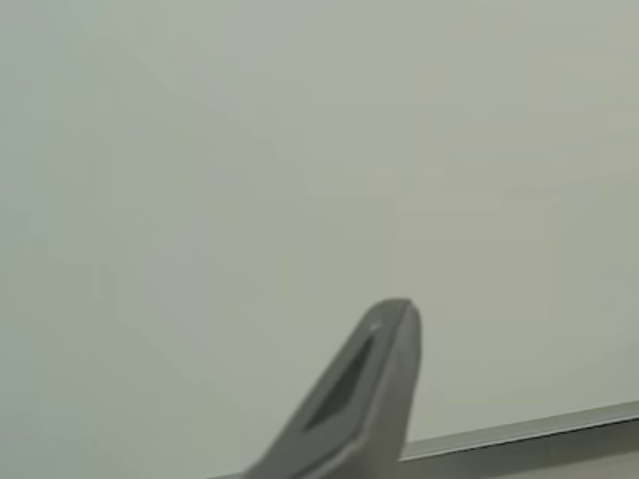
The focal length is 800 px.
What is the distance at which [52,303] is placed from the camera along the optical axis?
0.682 m

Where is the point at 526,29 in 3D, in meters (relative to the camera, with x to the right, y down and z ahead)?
(0.135, -0.140, 0.517)

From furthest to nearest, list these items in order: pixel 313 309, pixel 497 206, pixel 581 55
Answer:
1. pixel 313 309
2. pixel 497 206
3. pixel 581 55

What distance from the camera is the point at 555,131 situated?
0.545 meters

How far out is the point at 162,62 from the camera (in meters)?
0.573

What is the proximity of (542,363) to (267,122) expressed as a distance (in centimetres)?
28.9

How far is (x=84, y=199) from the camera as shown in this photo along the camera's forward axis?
2.077ft

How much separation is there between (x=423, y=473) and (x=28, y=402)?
1.134 ft

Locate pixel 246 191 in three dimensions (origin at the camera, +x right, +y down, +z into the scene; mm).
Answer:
(-48, -33, 609)

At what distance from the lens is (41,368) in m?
0.717

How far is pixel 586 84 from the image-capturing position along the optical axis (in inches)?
20.72

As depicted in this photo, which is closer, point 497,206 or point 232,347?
point 497,206

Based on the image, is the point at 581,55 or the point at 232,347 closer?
the point at 581,55

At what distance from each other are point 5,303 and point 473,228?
361mm

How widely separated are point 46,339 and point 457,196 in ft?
1.134

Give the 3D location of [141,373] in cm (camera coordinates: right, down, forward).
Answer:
(-13.7, 11.0, 70.4)

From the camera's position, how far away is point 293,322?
0.658m

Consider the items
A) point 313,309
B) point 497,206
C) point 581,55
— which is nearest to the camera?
point 581,55

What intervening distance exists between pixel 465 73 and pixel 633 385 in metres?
0.307

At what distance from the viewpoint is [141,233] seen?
2.098 ft

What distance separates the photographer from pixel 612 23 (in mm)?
503

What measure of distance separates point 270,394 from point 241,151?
217 mm
